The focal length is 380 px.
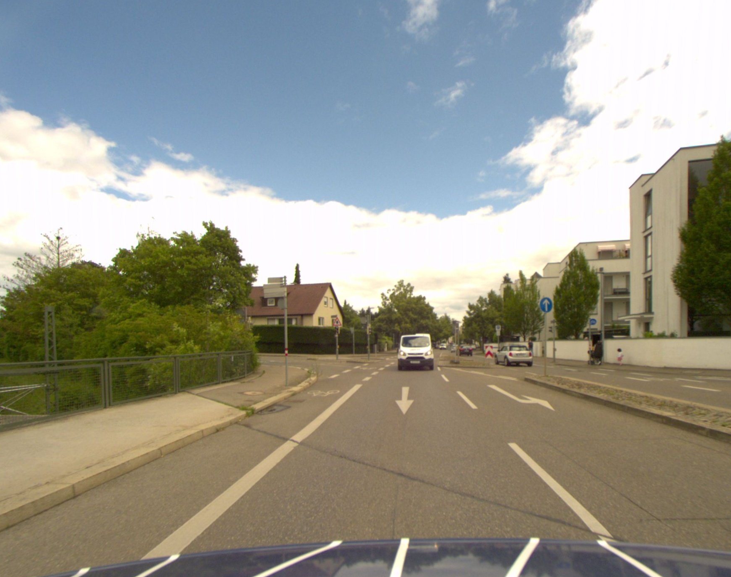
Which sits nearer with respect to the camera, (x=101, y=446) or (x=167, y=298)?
(x=101, y=446)

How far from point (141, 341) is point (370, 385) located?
35.8ft

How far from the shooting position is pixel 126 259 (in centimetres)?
2500

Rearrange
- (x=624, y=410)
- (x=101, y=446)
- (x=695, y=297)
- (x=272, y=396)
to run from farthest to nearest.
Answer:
(x=695, y=297) → (x=272, y=396) → (x=624, y=410) → (x=101, y=446)

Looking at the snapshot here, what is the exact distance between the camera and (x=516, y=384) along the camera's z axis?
42.3 feet

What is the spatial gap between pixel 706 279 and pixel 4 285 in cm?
6646

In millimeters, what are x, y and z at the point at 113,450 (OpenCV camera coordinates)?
(-3745, 2475, 5900)

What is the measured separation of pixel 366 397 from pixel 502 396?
160 inches

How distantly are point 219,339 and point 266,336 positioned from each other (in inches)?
1001

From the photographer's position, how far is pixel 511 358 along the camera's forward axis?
22.6 meters

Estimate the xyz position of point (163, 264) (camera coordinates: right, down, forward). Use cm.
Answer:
(-1146, -114, 2405)

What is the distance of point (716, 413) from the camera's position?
7.16 meters

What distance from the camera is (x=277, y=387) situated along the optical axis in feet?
44.4

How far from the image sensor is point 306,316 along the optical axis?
4978 centimetres

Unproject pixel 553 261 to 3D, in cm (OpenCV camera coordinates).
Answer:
(2635, -368, 5195)

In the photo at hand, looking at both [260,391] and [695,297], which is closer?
[260,391]

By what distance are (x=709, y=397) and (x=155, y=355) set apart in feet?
68.8

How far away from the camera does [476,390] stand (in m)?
11.9

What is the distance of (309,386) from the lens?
45.0 ft

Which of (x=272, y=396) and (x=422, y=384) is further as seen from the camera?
(x=422, y=384)

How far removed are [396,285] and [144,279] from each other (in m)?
35.3

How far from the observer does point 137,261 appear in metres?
25.9

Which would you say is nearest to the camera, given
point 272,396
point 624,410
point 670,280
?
point 624,410
